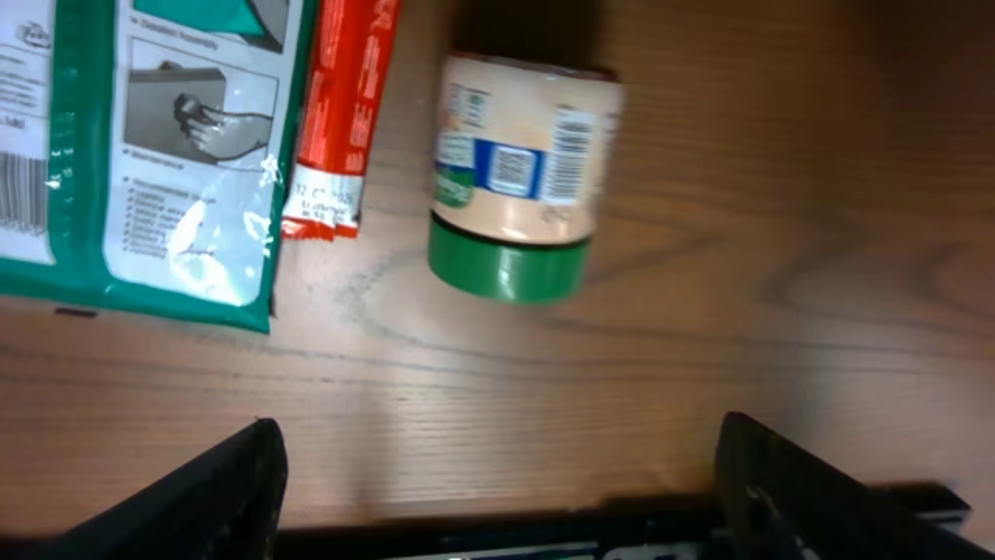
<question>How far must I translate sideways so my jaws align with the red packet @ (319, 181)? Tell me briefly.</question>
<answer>Roughly 74 millimetres to the left for the red packet @ (319, 181).</answer>
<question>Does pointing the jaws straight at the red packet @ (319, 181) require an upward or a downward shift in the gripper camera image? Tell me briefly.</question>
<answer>Looks like up.</answer>
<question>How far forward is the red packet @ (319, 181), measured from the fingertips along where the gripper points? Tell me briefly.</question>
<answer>Roughly 136 millimetres.</answer>
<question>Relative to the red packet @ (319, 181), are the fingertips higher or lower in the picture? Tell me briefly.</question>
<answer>The fingertips are lower in the picture.</answer>
